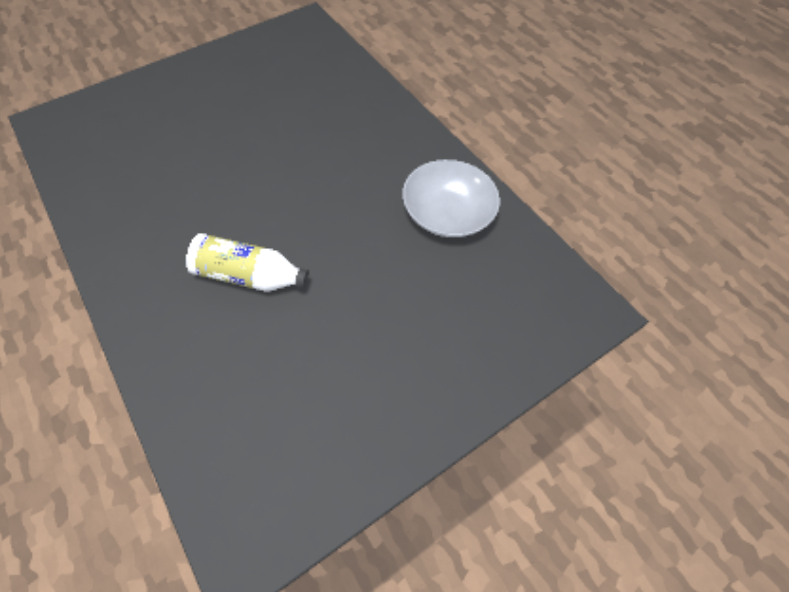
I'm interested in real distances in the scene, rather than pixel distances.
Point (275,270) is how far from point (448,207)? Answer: 13.2 inches
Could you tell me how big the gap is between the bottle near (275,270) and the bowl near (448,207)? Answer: 7.7 inches
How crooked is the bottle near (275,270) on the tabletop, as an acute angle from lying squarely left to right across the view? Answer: 13°
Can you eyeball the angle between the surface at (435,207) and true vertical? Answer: 89°
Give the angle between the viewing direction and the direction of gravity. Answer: 28°
